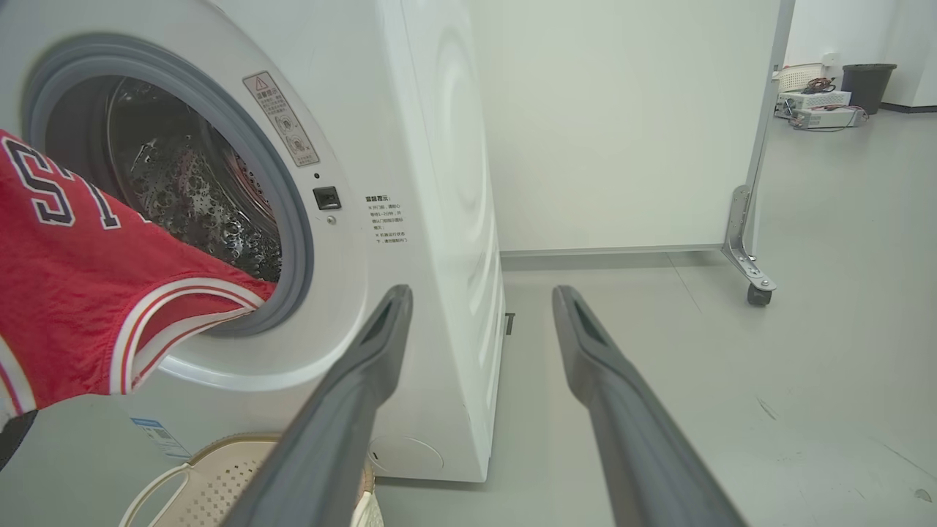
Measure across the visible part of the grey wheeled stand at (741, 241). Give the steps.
Physical span ≈ 24.1 cm
Edge pixels: (732, 203), (758, 305)
Span in the image = √((758 − 732)² + (305 − 203)²) = 105 px
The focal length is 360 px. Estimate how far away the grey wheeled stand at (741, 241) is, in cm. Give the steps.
Distance = focal length × physical span ÷ span in the image = 360 × 24.1 ÷ 105 = 82.6 cm
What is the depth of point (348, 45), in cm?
24.6
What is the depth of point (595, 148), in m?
0.819
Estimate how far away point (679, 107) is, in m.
0.743
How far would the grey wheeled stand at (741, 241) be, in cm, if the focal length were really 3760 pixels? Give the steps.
Distance = focal length × physical span ÷ span in the image = 3760 × 24.1 ÷ 105 = 863.0 cm
